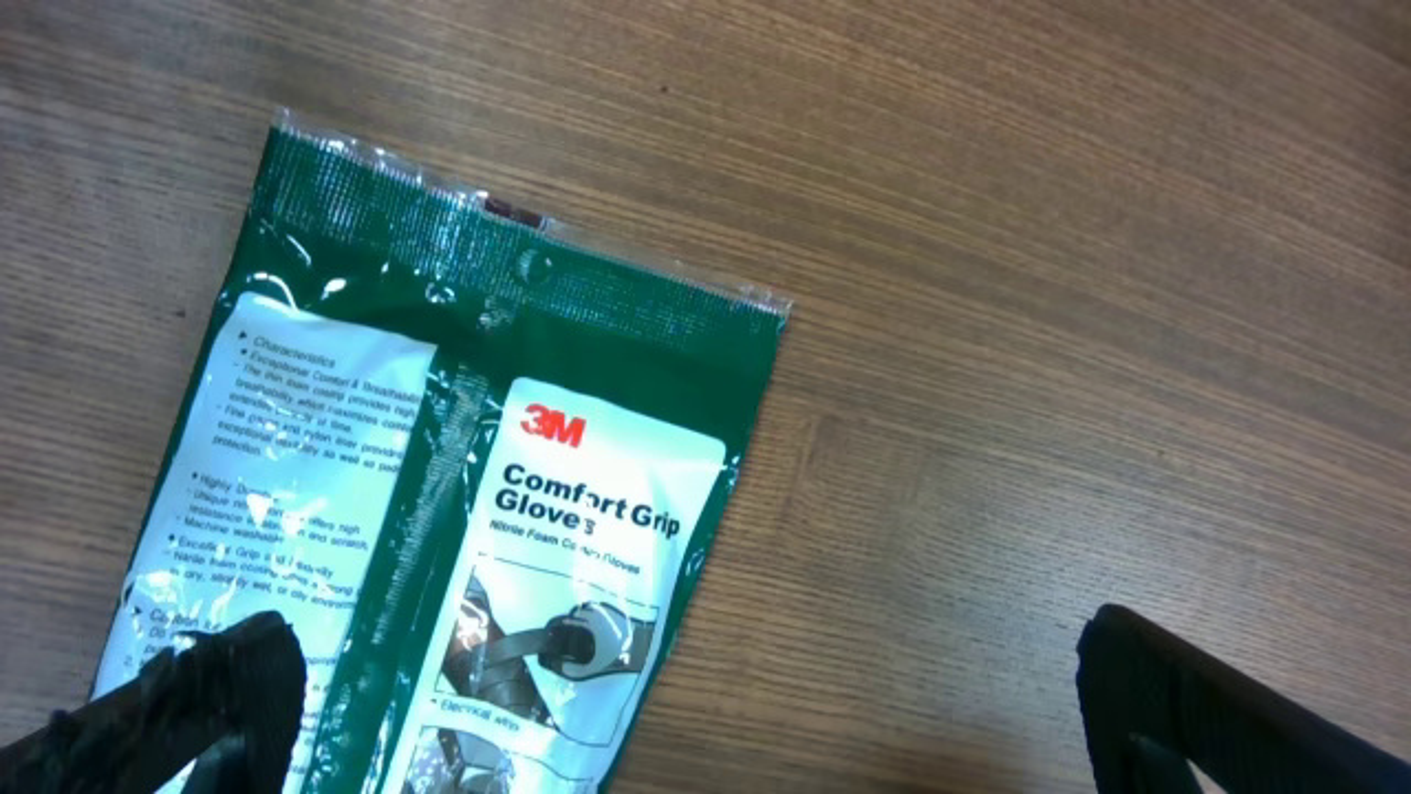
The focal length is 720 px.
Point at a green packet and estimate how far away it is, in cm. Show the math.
Location: (448, 477)
Opposite edges: (182, 413), (686, 600)
Span in pixels = √((686 - 182)² + (600 - 413)²) = 538 px
Actual span ≈ 14.1 cm
Depth = focal length · actual span / span in pixels = 720 · 14.1 / 538 = 18.9 cm
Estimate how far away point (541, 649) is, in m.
0.194
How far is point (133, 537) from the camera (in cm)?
18.2
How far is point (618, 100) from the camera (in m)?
0.207
